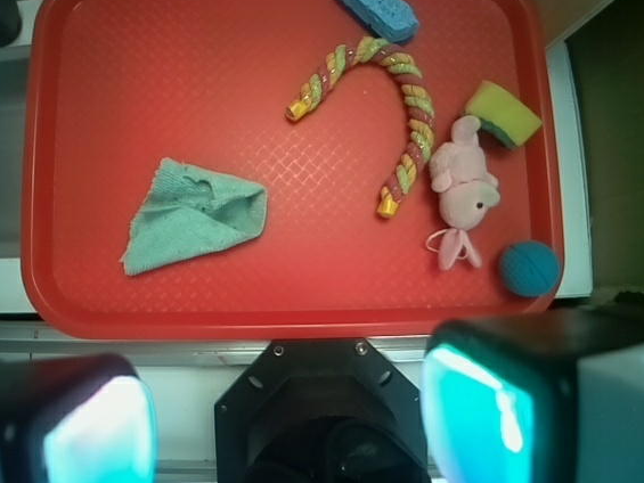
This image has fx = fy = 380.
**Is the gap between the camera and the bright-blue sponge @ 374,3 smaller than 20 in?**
Yes.

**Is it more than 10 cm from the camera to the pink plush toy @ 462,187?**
Yes.

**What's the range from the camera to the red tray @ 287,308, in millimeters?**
Approx. 289 mm.

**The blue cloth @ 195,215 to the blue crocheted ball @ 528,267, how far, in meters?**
Approx. 0.252 m.

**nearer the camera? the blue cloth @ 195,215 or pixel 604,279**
The blue cloth @ 195,215.

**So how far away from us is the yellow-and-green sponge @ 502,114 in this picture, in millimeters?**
Approx. 288 mm.

